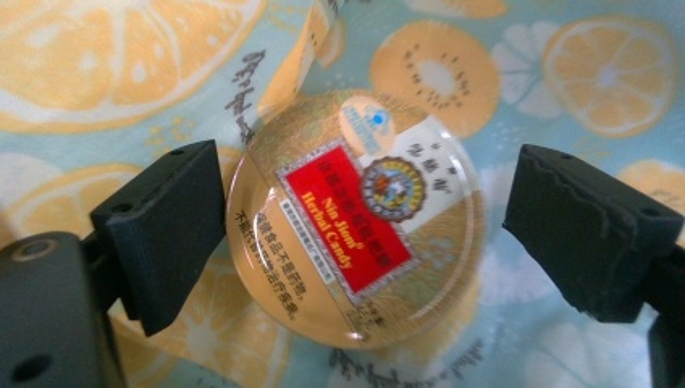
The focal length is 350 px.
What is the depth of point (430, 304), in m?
0.092
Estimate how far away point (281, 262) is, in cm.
9.2
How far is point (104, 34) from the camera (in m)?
0.128
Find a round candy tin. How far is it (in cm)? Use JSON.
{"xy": [356, 210], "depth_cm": 9.4}
